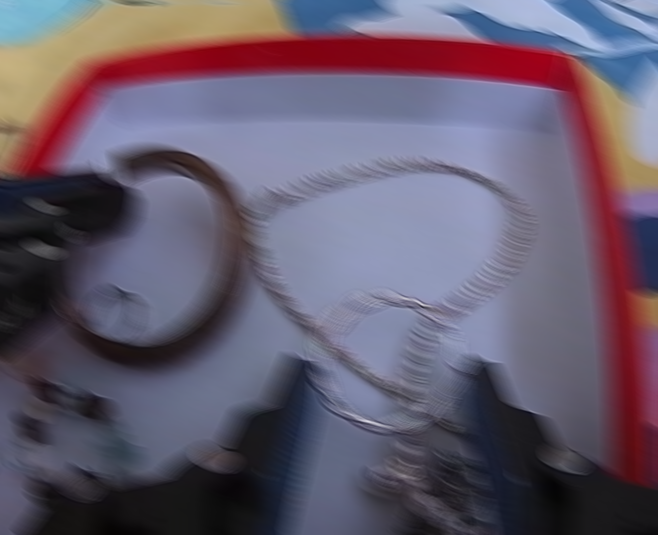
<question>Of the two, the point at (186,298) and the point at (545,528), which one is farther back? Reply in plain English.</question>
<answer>The point at (186,298) is further away.</answer>
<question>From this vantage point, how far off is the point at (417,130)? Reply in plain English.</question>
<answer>It's about 17.1 centimeters away.</answer>
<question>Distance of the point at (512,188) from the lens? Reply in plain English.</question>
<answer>The camera is 15.2 centimeters from the point at (512,188).</answer>
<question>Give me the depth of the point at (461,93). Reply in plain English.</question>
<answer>It's 15.9 centimeters away.</answer>
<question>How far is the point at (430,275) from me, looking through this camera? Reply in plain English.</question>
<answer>14.2 centimeters.</answer>
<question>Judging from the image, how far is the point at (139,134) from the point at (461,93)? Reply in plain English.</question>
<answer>My estimate is 14.4 centimeters.</answer>
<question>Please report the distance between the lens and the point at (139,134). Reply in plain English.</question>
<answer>Estimated at 19.8 centimeters.</answer>
